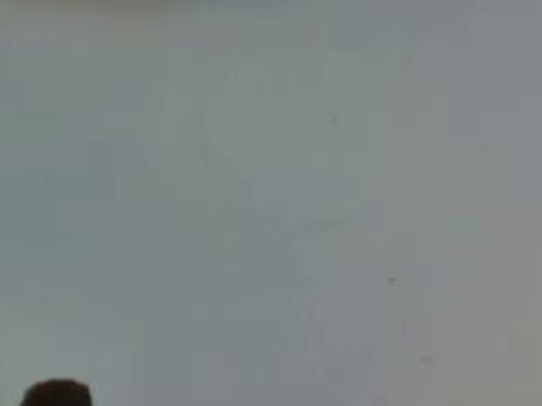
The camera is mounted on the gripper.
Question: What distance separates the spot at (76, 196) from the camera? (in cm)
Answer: 48.7 cm.

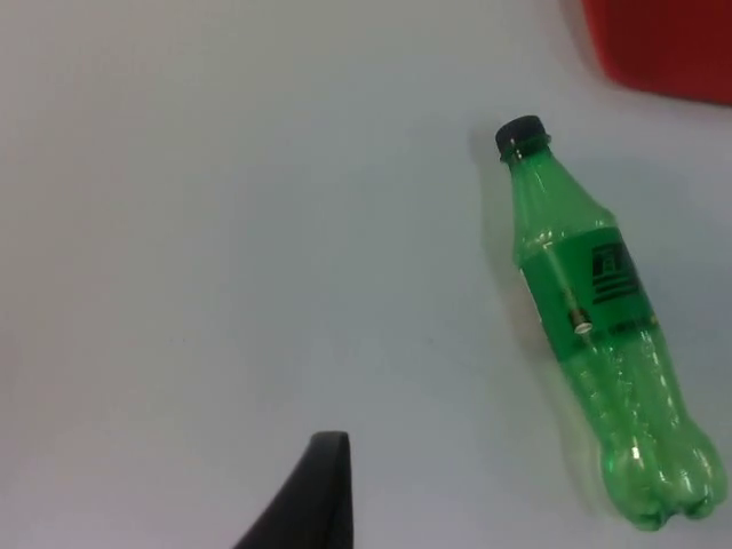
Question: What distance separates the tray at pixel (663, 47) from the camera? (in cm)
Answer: 50.1 cm.

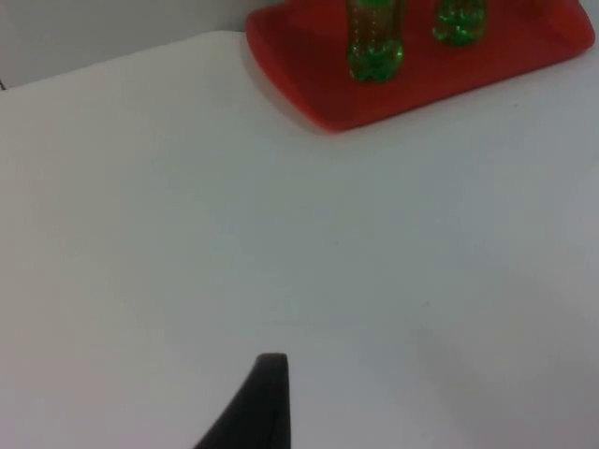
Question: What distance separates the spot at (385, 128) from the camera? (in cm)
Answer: 60.4 cm.

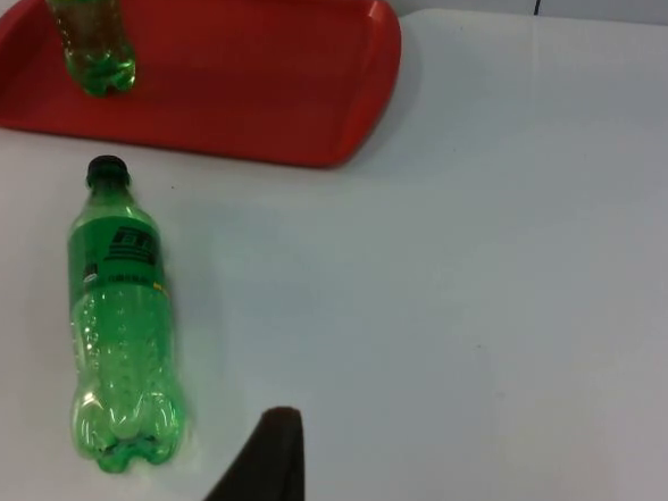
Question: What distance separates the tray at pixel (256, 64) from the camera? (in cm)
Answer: 66.7 cm.

